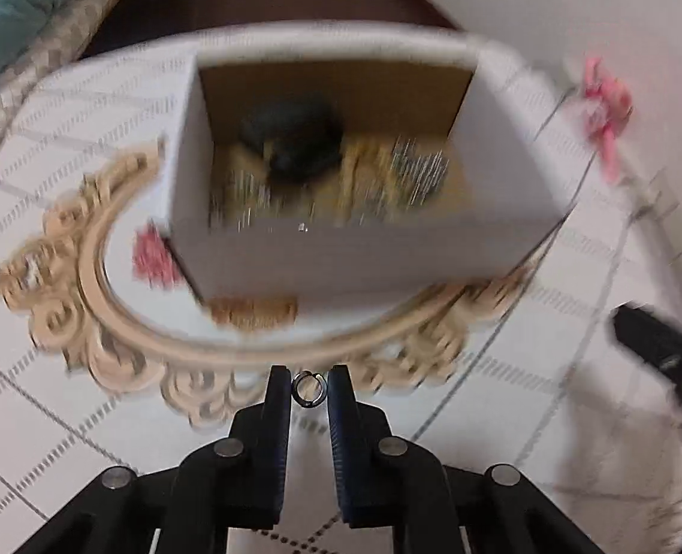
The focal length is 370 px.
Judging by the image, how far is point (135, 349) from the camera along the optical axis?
0.534 feet

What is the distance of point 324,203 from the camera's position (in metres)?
0.212

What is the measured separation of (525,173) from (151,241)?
20.9 cm

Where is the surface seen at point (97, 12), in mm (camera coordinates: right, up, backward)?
(-408, 469, -407)

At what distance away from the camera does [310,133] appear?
0.199 metres

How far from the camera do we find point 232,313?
7.01 inches

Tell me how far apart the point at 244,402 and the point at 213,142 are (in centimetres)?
16.1

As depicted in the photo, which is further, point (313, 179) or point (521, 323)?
point (313, 179)

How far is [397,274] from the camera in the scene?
17.7 cm

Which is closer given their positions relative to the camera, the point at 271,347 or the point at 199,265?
the point at 199,265

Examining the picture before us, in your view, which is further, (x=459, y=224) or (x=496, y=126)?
(x=496, y=126)

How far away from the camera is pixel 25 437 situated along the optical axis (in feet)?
0.423

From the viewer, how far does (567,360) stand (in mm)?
189

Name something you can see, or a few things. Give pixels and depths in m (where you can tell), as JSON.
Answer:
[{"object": "open white cardboard box", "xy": [352, 257], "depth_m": 0.155}, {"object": "small silver metal ring", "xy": [308, 388]}]

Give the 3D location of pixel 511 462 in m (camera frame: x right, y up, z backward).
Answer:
(0.091, -0.096, -0.160)

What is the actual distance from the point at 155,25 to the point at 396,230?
155.4 centimetres

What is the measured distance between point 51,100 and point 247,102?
0.235 meters

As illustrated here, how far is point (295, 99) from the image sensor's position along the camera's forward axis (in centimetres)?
17.8
